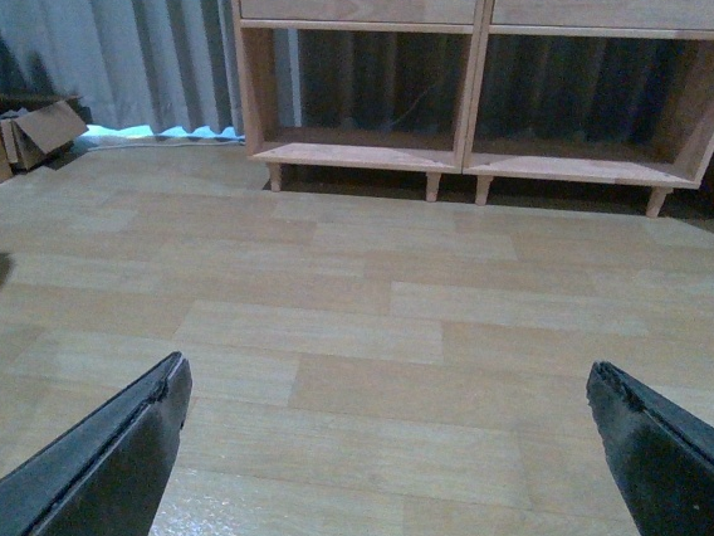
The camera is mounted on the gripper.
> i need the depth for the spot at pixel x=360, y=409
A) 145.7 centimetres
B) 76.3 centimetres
B
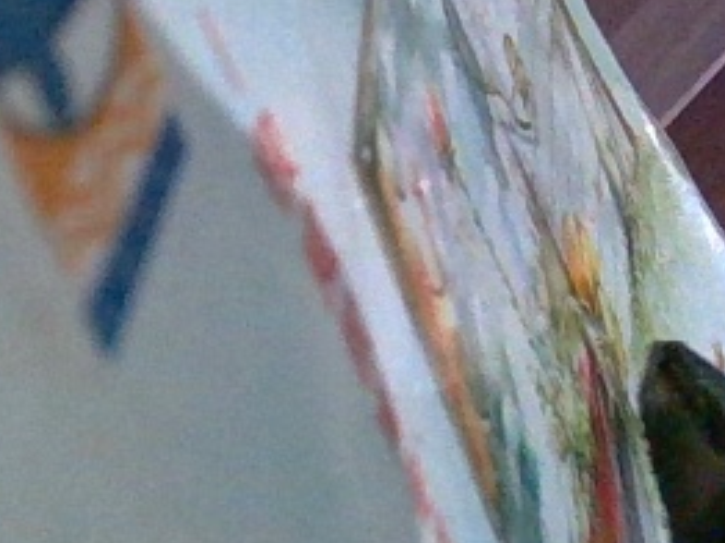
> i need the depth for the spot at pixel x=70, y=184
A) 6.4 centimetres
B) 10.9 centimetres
A
